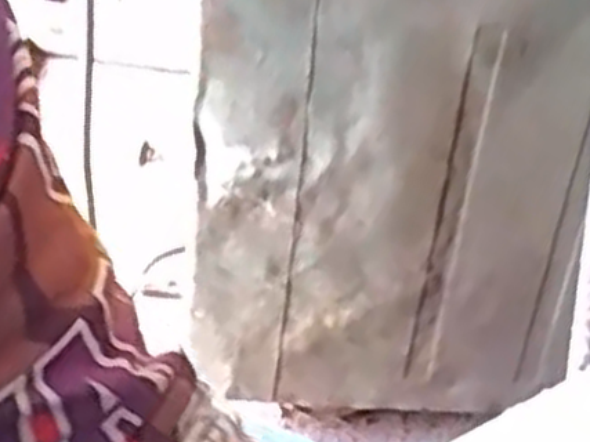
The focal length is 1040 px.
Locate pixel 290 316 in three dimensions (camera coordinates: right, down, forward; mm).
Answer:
(-3, 79, 858)

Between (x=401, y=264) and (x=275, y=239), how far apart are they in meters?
0.102

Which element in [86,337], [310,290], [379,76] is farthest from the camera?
[310,290]

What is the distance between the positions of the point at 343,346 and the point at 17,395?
2.130ft

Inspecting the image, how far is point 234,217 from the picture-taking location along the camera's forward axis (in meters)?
0.801

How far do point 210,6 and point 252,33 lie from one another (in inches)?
1.29

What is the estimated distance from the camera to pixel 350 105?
0.738 m

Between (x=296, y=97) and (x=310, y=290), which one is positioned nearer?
(x=296, y=97)

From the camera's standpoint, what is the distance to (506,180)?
0.787 meters

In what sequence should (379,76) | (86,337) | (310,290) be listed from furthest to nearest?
(310,290)
(379,76)
(86,337)

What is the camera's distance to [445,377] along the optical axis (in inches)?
35.22

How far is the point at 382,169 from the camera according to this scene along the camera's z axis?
75.7cm

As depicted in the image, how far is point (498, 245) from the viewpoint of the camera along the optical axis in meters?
0.817

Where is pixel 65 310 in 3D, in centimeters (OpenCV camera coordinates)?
(-5.7, 2.2, 26.8)

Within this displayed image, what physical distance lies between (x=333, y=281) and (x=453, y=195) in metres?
0.118

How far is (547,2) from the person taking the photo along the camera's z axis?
26.94 inches

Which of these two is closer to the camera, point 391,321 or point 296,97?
point 296,97

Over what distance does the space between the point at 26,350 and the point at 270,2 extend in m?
0.482

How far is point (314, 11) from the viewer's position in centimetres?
70.3

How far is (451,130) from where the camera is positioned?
75.4 cm

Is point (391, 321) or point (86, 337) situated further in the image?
point (391, 321)

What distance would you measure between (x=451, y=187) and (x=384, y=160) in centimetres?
6.0

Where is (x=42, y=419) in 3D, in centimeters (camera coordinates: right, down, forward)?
(-6.2, 4.9, 26.4)
